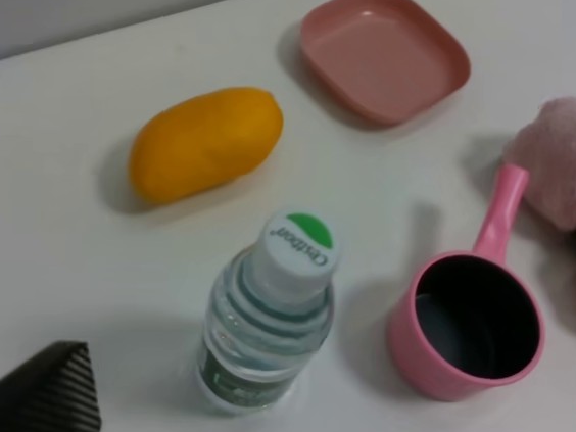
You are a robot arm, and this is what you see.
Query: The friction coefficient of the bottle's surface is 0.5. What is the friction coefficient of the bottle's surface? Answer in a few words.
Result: 0.5
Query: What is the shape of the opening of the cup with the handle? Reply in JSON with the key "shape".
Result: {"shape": "round"}
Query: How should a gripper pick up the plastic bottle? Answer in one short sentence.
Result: Grip it gently around the sides so the thin plastic isn't crushed.
Query: which of the bottle located at (269, 316) and the white counter located at (59, 285) does the camera see from farther away
Result: white counter
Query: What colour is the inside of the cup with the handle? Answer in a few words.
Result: Black.
